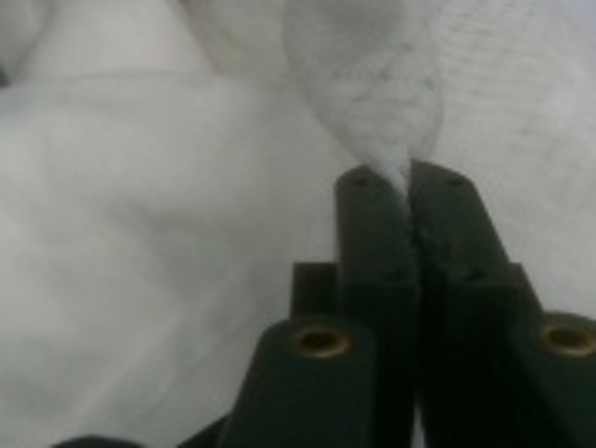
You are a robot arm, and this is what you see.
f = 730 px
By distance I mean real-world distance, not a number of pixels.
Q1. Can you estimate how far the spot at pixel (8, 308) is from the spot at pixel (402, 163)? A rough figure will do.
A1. They're about 5 inches apart.

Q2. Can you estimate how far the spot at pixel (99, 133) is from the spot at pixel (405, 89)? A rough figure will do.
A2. They're about 3 inches apart.

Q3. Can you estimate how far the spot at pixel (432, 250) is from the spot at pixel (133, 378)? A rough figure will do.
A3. They're about 5 inches apart.

